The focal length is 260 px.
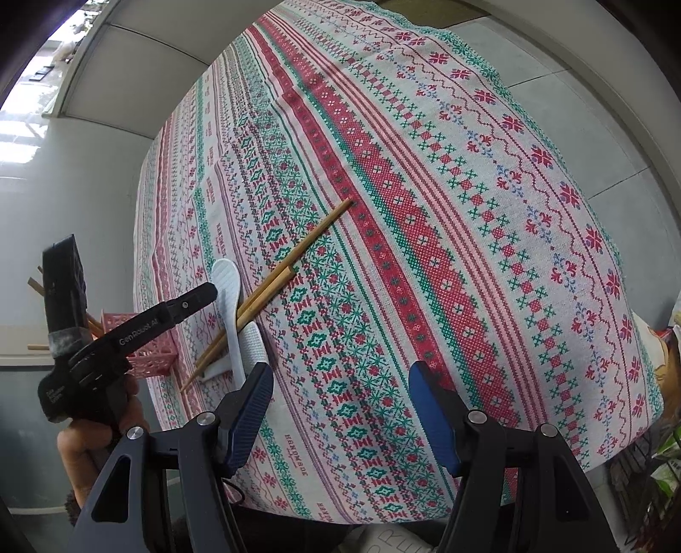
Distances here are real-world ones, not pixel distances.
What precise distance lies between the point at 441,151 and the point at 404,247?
0.069 metres

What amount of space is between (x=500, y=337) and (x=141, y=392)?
1.981 feet

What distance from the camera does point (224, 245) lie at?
241mm

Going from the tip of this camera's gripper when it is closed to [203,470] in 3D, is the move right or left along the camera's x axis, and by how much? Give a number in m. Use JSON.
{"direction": "left", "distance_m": 0.039}

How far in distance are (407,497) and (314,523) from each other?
11.9 centimetres

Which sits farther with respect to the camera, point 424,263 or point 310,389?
point 310,389

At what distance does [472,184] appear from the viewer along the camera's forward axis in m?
0.130

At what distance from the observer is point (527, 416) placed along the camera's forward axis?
11.4cm

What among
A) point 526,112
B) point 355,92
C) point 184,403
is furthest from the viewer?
point 184,403

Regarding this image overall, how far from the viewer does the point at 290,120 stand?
201mm

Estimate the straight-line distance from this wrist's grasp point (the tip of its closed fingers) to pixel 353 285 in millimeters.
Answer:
61

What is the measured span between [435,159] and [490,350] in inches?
4.75

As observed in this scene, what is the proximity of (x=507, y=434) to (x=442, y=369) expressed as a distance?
75mm

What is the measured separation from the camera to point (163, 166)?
1.249ft

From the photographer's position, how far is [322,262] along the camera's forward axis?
18.3cm

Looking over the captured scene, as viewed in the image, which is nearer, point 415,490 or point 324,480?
point 415,490

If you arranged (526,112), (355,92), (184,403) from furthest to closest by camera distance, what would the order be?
(184,403) > (355,92) > (526,112)

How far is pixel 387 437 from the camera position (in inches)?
6.21

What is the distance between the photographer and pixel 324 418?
18.2 centimetres

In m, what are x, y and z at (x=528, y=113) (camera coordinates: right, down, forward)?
(0.130, -0.129, 0.112)

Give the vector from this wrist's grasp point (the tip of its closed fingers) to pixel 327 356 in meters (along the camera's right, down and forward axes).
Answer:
(-0.012, 0.004, 0.051)

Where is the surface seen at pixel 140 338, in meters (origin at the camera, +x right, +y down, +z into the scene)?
(-0.124, 0.024, 0.125)

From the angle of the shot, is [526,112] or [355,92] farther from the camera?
[355,92]

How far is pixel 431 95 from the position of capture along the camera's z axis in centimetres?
13.7

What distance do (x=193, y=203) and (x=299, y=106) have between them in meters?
0.179

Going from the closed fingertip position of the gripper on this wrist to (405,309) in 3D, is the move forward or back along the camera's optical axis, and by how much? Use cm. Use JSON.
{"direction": "forward", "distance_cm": 2.5}

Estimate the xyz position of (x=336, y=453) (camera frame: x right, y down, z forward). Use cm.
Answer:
(-0.4, 11.8, 17.7)
